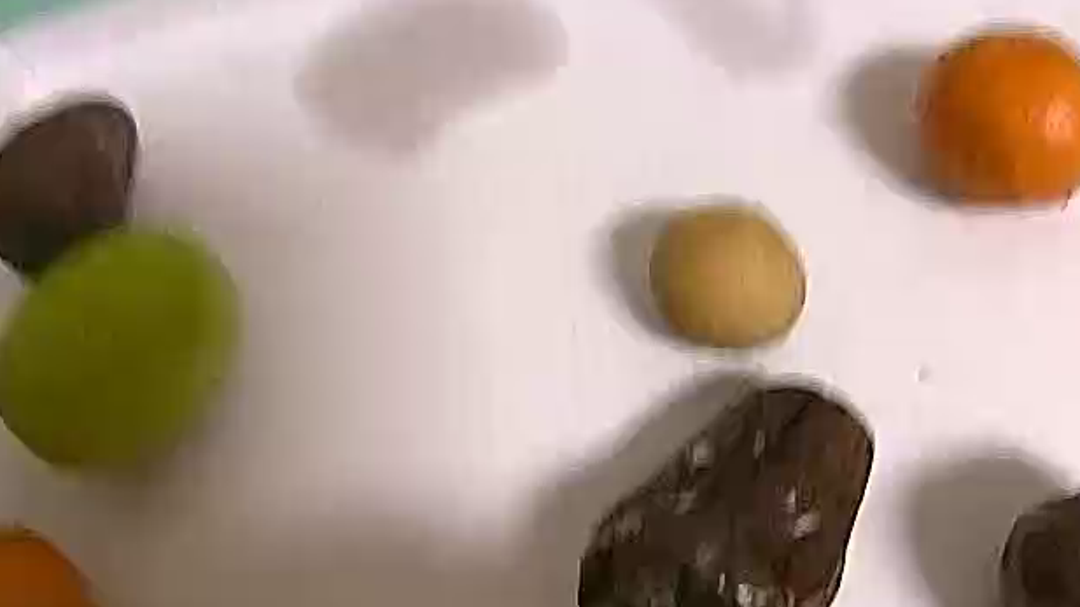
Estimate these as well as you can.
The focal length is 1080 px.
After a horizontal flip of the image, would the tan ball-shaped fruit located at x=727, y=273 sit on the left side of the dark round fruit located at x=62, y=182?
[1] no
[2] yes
2
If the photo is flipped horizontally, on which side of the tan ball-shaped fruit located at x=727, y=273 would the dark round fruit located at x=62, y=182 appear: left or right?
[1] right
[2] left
1
